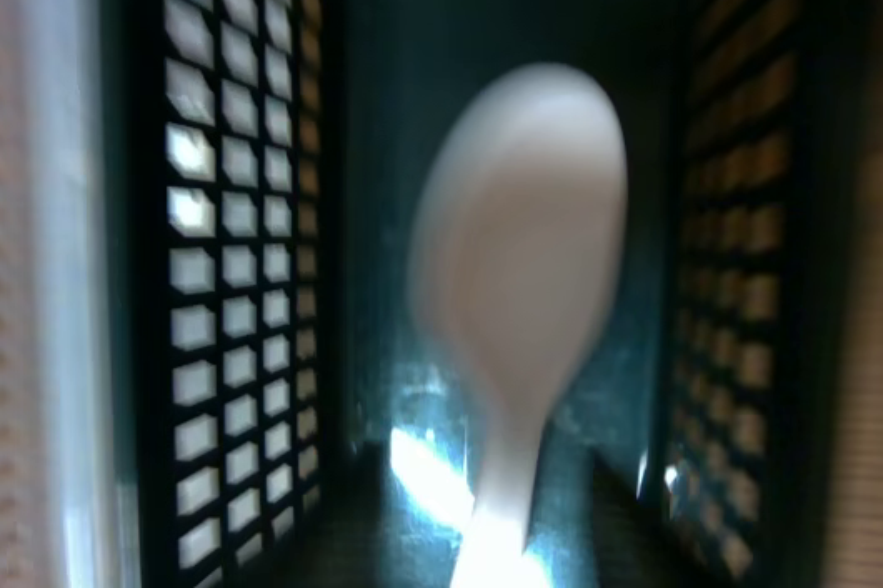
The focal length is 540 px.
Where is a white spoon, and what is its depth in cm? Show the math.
Position in the image: (517, 237)
Edge pixels: (414, 310), (595, 340)
Span in the image = √((595 - 414)² + (340 - 310)²) = 183 px
Real span ≈ 5.5 cm
Distance = focal length · real span / span in the image = 540 · 5.5 / 183 = 16.2 cm
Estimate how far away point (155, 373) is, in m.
0.106
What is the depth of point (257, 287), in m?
0.137
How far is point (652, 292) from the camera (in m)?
0.159
